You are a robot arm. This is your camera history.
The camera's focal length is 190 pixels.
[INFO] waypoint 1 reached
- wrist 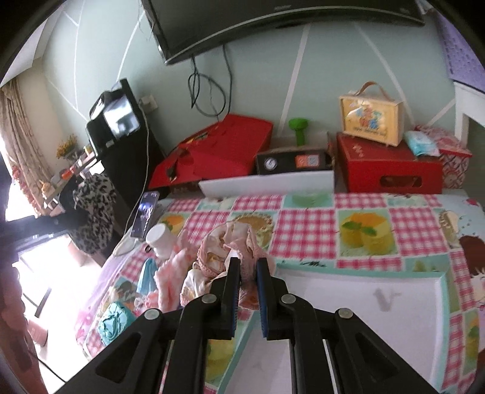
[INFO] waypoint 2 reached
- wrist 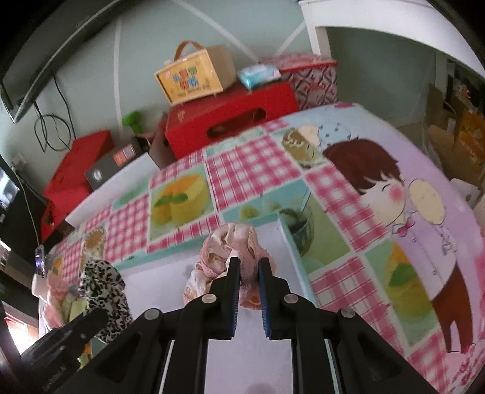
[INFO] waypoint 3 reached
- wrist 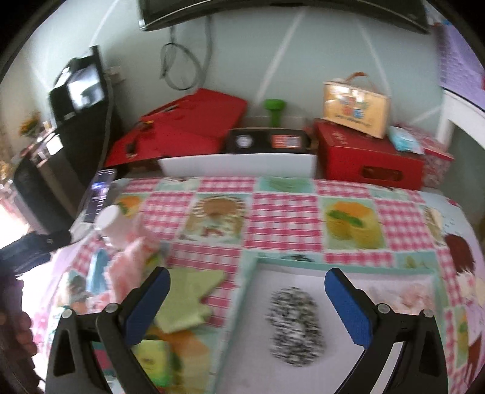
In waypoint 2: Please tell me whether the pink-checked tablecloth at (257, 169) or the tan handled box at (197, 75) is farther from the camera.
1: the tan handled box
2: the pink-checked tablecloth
1
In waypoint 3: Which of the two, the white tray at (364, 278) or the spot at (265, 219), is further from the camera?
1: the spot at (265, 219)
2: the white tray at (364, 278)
1
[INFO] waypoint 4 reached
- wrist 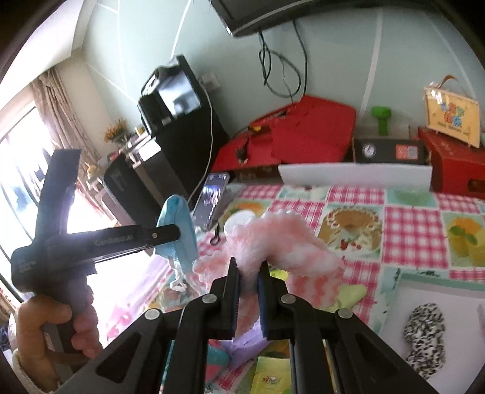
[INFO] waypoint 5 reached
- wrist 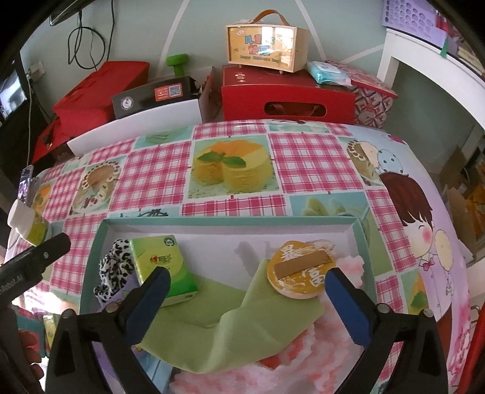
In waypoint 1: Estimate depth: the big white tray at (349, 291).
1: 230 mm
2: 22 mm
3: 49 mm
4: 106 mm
1
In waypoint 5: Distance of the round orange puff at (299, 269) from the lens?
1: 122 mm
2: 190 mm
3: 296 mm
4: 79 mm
1
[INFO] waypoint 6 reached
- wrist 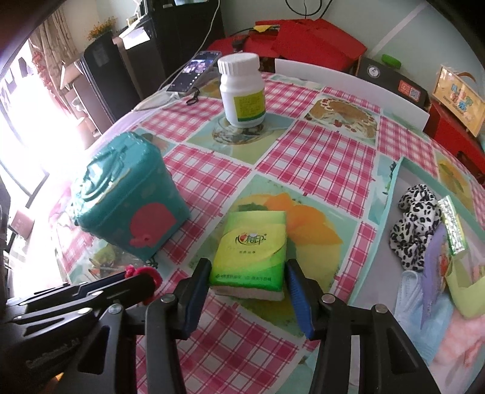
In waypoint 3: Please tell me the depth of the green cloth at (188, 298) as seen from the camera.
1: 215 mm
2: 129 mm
1
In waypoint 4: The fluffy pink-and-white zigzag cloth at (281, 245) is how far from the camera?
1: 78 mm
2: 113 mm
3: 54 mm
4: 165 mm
2
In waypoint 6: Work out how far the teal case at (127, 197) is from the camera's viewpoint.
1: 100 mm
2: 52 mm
1
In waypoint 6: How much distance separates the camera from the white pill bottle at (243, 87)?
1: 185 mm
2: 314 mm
1
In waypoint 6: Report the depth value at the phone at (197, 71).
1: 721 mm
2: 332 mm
2
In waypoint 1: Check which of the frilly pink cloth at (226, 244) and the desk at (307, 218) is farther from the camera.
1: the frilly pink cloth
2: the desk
2
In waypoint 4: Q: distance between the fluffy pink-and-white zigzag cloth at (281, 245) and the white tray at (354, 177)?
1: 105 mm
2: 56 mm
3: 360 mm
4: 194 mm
3
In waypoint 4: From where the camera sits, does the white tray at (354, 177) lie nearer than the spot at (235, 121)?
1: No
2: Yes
2
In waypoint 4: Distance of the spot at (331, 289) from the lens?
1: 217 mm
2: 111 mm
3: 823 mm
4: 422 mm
2
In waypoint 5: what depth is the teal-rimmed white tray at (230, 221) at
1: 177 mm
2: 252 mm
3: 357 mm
1
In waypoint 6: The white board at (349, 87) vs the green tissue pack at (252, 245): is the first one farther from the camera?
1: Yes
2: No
1
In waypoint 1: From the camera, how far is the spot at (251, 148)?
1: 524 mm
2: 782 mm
1
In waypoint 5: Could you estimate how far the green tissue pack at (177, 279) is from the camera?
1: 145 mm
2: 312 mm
1
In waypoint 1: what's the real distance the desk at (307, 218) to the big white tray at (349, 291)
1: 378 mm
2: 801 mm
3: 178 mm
3
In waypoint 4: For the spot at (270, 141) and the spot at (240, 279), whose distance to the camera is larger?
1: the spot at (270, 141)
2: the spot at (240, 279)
1
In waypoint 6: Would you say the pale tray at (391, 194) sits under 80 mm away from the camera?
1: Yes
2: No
2
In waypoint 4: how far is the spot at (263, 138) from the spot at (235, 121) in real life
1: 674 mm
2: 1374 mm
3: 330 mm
3
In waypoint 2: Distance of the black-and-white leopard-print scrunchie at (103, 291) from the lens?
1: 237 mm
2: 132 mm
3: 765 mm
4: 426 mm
2
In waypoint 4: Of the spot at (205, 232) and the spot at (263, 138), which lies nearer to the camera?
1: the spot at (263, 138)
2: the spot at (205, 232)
2
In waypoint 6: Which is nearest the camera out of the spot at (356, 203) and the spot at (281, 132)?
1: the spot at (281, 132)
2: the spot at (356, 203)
2
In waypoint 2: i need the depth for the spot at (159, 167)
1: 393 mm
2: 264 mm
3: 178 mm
1
